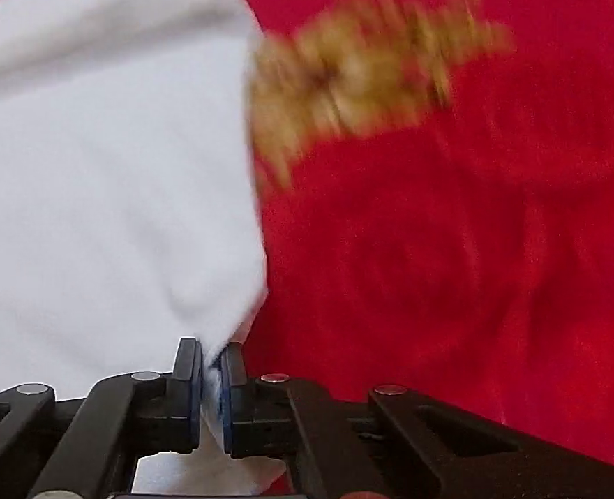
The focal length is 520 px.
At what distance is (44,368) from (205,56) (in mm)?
224

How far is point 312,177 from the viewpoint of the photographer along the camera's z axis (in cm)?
27.6

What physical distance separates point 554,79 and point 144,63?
0.921ft

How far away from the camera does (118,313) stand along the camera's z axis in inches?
9.33

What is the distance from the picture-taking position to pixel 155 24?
0.343 metres

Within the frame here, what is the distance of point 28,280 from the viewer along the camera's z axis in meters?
0.249

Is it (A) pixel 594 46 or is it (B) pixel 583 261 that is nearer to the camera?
(B) pixel 583 261

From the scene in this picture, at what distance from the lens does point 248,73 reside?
0.326m

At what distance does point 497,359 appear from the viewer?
0.733 feet

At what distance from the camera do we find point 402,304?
23.7 centimetres

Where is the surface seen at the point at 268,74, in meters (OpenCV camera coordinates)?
(-0.023, -0.113, 0.325)

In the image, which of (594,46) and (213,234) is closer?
(213,234)

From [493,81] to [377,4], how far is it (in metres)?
0.116

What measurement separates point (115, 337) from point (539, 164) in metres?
0.241

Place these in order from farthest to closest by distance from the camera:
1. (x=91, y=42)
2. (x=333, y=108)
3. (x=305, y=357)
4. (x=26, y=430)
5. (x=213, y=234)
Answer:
(x=91, y=42) → (x=333, y=108) → (x=213, y=234) → (x=305, y=357) → (x=26, y=430)

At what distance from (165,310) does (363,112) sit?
16.1cm

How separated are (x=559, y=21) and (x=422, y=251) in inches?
9.79

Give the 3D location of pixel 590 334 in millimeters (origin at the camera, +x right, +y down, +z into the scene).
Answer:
(138, 41, 223)

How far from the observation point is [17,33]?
1.162ft

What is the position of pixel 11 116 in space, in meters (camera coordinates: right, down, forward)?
(-0.207, -0.095, 0.320)

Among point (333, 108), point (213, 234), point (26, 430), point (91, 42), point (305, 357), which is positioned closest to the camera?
point (26, 430)

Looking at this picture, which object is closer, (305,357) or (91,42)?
(305,357)

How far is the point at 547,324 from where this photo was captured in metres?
0.228
